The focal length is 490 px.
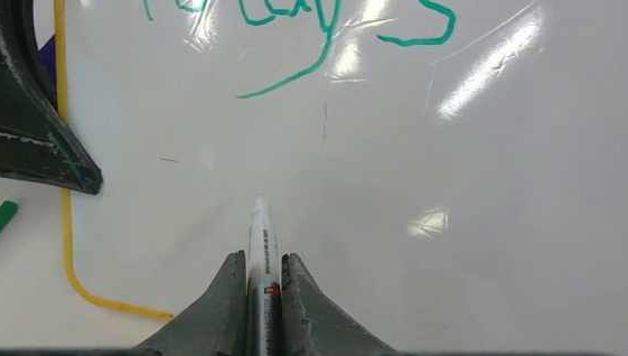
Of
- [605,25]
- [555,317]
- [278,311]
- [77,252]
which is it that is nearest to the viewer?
[278,311]

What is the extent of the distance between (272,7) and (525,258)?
0.177m

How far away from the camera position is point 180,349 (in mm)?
74

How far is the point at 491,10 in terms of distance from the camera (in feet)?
0.759

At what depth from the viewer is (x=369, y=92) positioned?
0.249 m

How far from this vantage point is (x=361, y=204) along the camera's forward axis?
259mm

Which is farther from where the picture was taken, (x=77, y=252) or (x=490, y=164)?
(x=77, y=252)

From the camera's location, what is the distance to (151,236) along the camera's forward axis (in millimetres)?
290

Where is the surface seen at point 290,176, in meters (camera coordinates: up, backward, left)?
(0.001, -0.265, 0.014)

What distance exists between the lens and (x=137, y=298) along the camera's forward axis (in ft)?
0.992

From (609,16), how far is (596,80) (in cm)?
2.7

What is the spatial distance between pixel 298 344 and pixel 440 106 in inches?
7.30

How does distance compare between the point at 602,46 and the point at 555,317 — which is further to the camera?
the point at 555,317

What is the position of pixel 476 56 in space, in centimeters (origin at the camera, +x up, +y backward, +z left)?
(5.6, -23.6, -7.5)

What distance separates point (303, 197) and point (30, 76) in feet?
0.544

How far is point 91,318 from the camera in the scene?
0.318 metres

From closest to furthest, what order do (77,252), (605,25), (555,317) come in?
(605,25) < (555,317) < (77,252)

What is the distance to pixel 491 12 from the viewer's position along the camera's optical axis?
23.1cm

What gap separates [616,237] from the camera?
9.30 inches

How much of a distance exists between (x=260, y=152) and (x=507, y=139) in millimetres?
124

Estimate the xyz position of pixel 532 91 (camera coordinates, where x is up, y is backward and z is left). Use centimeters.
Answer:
(3.9, -23.4, -10.0)

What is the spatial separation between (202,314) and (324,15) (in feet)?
0.617

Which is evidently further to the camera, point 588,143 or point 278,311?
point 588,143
